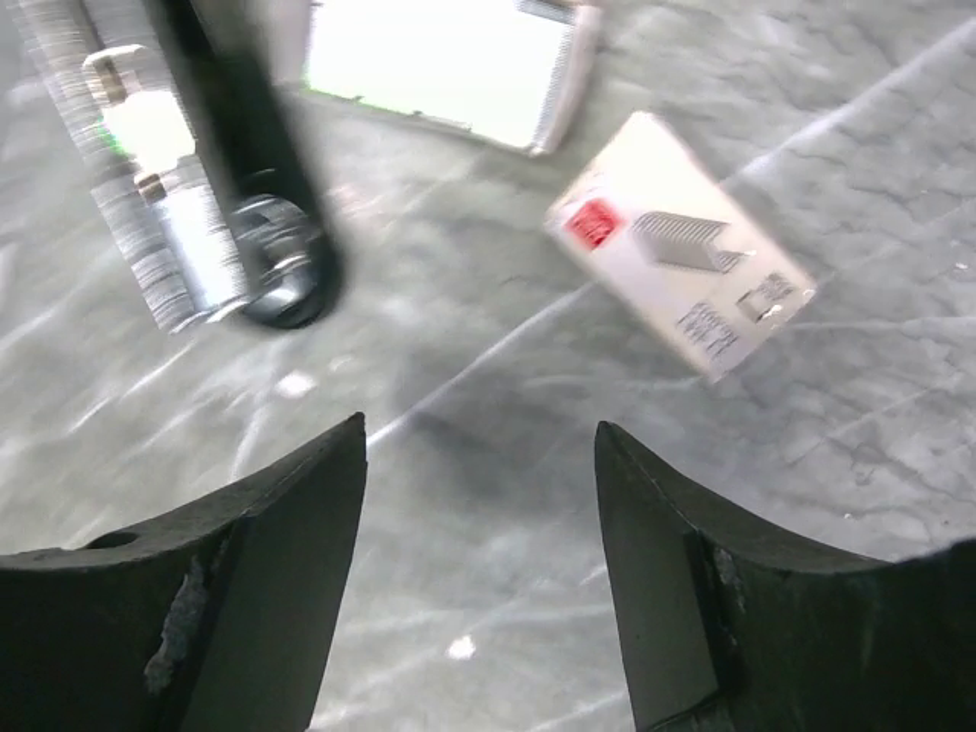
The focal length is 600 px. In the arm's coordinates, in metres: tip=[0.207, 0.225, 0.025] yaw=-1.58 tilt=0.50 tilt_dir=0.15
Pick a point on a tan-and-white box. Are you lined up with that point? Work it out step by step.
Tan-and-white box: at (648, 224)
Going straight down, the gripper lands at: (486, 406)
Error right in the picture ≈ 0.038 m
Error up in the picture ≈ 0.052 m
Picture right, in the arm's axes = (cos(yaw), sin(yaw)) = (cos(-1.58), sin(-1.58)) = (-0.009, -1.000)
Picture up, in the arm's axes = (-sin(yaw), cos(yaw)) = (1.000, -0.009)
Move = error right · picture right + error up · picture up = 0.038 · (-0.009, -1.000) + 0.052 · (1.000, -0.009) = (0.052, -0.038) m
Goal = tip + move = (0.207, 0.225) + (0.052, -0.038) = (0.259, 0.187) m
Length of the move = √(0.052² + (-0.038)²) = 0.064 m
Lined up (within 0.02 m)? 0.064 ≥ 0.02, so no
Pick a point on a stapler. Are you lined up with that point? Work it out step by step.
Stapler: at (171, 110)
Going straight down, the gripper lands at: (486, 406)
Error right in the picture ≈ -0.061 m
Error up in the picture ≈ 0.075 m
Picture right, in the arm's axes = (cos(yaw), sin(yaw)) = (cos(-1.58), sin(-1.58)) = (-0.009, -1.000)
Picture up, in the arm's axes = (-sin(yaw), cos(yaw)) = (1.000, -0.009)
Move = error right · picture right + error up · picture up = -0.061 · (-0.009, -1.000) + 0.075 · (1.000, -0.009) = (0.076, 0.060) m
Goal = tip + move = (0.207, 0.225) + (0.076, 0.060) = (0.283, 0.285) m
Length of the move = √(0.076² + 0.060²) = 0.097 m
Lined up (within 0.02 m)? 0.097 ≥ 0.02, so no
